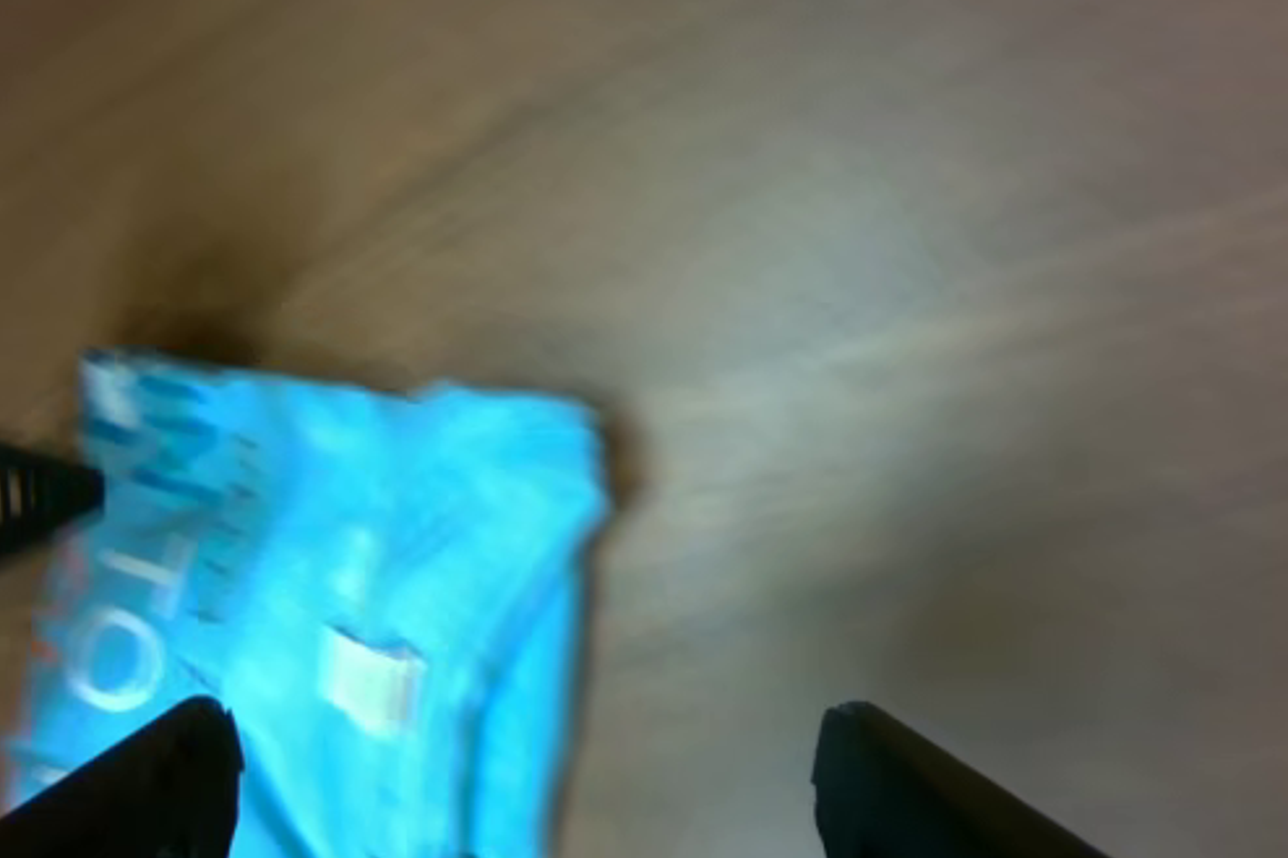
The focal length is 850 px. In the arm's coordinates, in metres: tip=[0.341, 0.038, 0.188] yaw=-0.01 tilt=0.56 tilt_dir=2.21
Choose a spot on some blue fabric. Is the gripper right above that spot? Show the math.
Blue fabric: pixel (337, 515)
Spot straight below the gripper: (739, 545)
Error right in the image ≈ -0.142 m
Error up in the image ≈ 0.007 m
Image right, in the arm's axes = (cos(yaw), sin(yaw)) = (cos(-0.01), sin(-0.01)) = (1.000, -0.010)
Image up, in the arm's axes = (-sin(yaw), cos(yaw)) = (0.010, 1.000)
Move = error right × image right + error up × image up = -0.142 × (1.000, -0.010) + 0.007 × (0.010, 1.000) = (-0.142, 0.008) m
Goal = tip + move = (0.341, 0.038) + (-0.142, 0.008) = (0.199, 0.046) m
Length of the move = √((-0.142)² + 0.008²) = 0.142 m
Lined up (within 0.02 m)? 0.142 ≥ 0.02, so no
